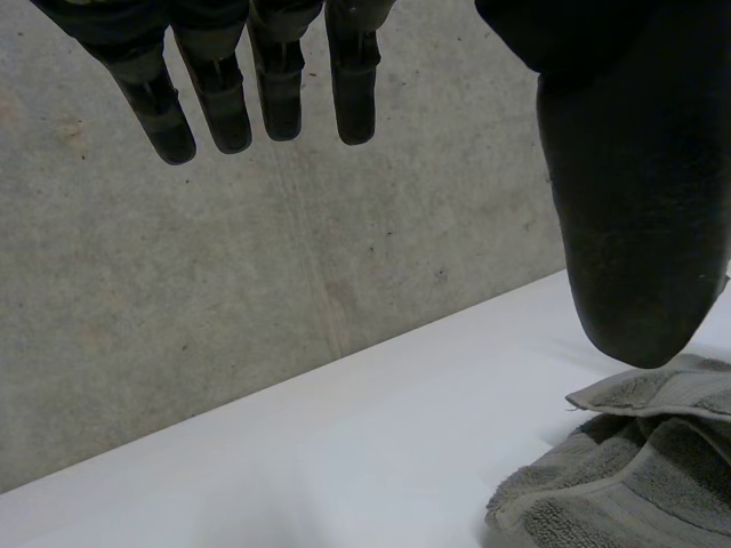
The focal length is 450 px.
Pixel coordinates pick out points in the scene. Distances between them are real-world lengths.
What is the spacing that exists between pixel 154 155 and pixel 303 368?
1.198ft

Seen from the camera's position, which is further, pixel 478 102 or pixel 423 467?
pixel 478 102

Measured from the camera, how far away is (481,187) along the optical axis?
782 mm

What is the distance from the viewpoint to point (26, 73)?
20.55 inches

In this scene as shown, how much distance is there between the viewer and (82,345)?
1.888ft

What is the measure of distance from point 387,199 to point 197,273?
30.9 centimetres

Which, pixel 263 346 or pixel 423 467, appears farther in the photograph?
pixel 263 346

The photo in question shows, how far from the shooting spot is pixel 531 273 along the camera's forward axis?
84.4cm

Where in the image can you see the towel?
(639, 468)

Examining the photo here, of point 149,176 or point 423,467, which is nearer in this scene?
point 423,467

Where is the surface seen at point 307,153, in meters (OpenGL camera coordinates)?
(-0.087, 0.183, -0.660)

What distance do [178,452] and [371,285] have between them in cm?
35.8

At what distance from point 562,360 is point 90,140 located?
0.641 meters

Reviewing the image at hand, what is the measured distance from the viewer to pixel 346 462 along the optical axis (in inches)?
17.40

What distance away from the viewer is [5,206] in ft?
1.735

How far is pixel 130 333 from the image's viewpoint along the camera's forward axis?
595mm

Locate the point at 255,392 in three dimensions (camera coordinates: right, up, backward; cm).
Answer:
(-16.5, -17.0, -66.5)

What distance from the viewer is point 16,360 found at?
1.806ft
